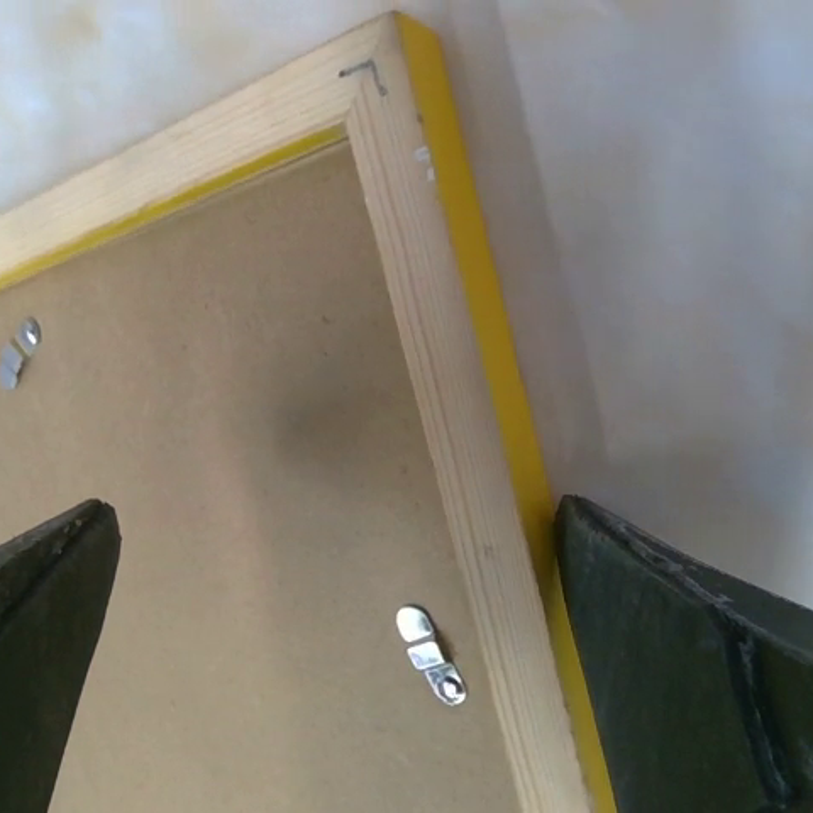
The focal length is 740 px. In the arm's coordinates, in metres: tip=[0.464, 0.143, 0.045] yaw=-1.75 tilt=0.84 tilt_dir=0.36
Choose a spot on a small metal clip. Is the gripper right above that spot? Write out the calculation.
Small metal clip: pixel (410, 619)
Spot straight below the gripper: (383, 487)
Gap right in the picture ≈ 0.007 m
Gap up in the picture ≈ -0.030 m
Picture right, in the arm's axes = (cos(yaw), sin(yaw)) = (cos(-1.75), sin(-1.75)) = (-0.178, -0.984)
Picture up, in the arm's axes = (-sin(yaw), cos(yaw)) = (0.984, -0.178)
Move = gap right × picture right + gap up × picture up = 0.007 × (-0.178, -0.984) + (-0.030) × (0.984, -0.178) = (-0.031, -0.002) m
Goal = tip + move = (0.464, 0.143) + (-0.031, -0.002) = (0.433, 0.141) m
Length of the move = √((-0.031)² + (-0.002)²) = 0.031 m
Lined up (within 0.02 m)? 0.031 ≥ 0.02, so no
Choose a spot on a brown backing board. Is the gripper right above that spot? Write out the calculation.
Brown backing board: pixel (212, 407)
Spot straight below the gripper: (383, 487)
Gap right in the picture ≈ -0.048 m
Gap up in the picture ≈ 0.015 m
Picture right, in the arm's axes = (cos(yaw), sin(yaw)) = (cos(-1.75), sin(-1.75)) = (-0.178, -0.984)
Picture up, in the arm's axes = (-sin(yaw), cos(yaw)) = (0.984, -0.178)
Move = gap right × picture right + gap up × picture up = -0.048 × (-0.178, -0.984) + 0.015 × (0.984, -0.178) = (0.023, 0.045) m
Goal = tip + move = (0.464, 0.143) + (0.023, 0.045) = (0.487, 0.188) m
Length of the move = √(0.023² + 0.045²) = 0.051 m
Lined up (within 0.02 m)? 0.051 ≥ 0.02, so no
